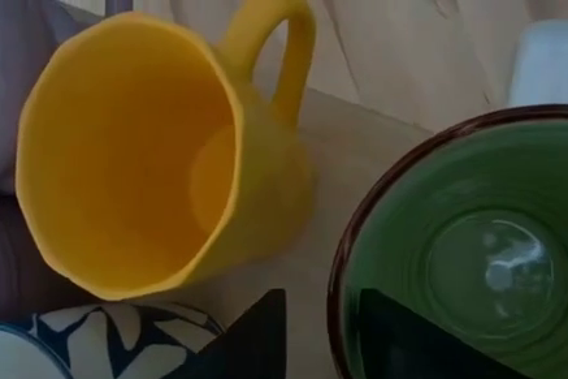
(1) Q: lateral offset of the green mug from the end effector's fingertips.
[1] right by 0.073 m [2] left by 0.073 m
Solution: [1] right by 0.073 m
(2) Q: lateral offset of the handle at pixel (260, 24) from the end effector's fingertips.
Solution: left by 0.020 m
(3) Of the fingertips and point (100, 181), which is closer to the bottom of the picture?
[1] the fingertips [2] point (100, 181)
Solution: [1] the fingertips
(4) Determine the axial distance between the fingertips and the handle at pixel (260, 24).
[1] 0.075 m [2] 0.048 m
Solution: [2] 0.048 m
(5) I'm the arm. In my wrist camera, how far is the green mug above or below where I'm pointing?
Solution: up by 0.008 m
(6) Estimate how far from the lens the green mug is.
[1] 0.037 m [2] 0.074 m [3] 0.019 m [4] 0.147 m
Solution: [4] 0.147 m
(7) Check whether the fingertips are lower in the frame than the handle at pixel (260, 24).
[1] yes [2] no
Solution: [1] yes
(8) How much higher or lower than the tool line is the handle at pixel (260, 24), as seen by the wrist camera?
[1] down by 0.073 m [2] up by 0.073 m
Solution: [2] up by 0.073 m
